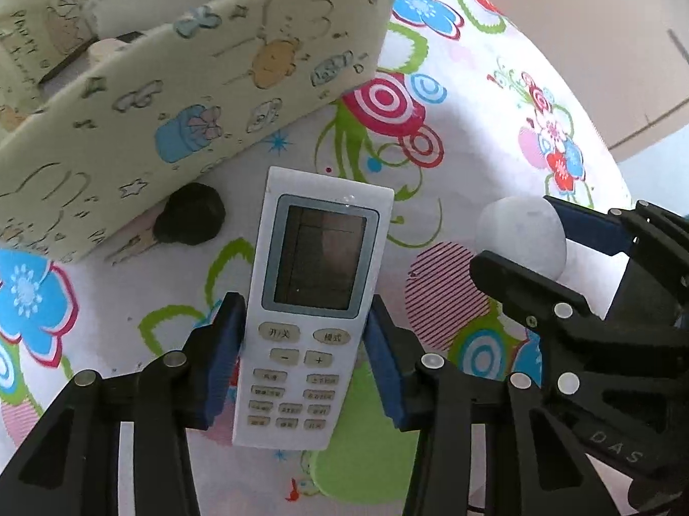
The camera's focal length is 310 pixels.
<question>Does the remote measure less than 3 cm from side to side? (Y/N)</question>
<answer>N</answer>
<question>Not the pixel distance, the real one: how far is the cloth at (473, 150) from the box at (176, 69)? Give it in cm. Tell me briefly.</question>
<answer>About 18.1 cm.</answer>
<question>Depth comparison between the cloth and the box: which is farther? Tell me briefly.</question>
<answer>Probably the cloth.</answer>
